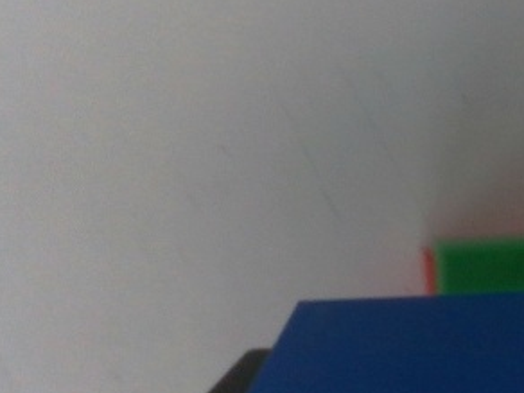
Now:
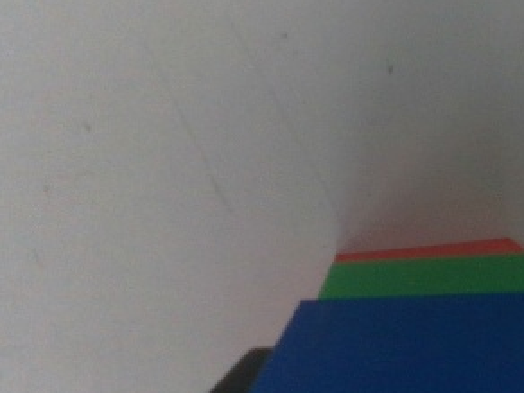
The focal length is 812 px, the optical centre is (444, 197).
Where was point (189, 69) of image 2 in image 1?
[303, 99]
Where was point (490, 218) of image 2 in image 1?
out of view
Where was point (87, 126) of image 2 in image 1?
[222, 146]
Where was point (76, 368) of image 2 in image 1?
[210, 345]
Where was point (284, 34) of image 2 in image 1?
[378, 71]
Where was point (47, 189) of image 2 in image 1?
[190, 197]
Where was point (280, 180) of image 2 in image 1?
[375, 187]
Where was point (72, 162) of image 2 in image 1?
[210, 175]
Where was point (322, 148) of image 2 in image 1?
[408, 161]
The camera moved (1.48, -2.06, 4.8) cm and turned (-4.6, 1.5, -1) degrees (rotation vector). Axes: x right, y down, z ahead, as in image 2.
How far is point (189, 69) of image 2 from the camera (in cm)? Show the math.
In image 1: (303, 99)
Lens distortion: small
Corrected for the turn = (303, 99) rotated by (4.6, -1.5, 1) degrees = (281, 29)
Disparity in x = 281 - 189 = 92 px
Pixels from centre = 281 - 444 = -163 px
Depth = (focal length × move right - pixels from centre × move ahead) / disparity = (812 × 1.48 - (-163) × 4.8) / 92 = (1201.76 - (-782.4)) / 92 = 1984.16 / 92 = 21.6 cm
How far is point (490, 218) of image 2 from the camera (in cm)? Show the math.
In image 1: out of view, so can't triangulate
Estimated depth ≈ 22.9 cm
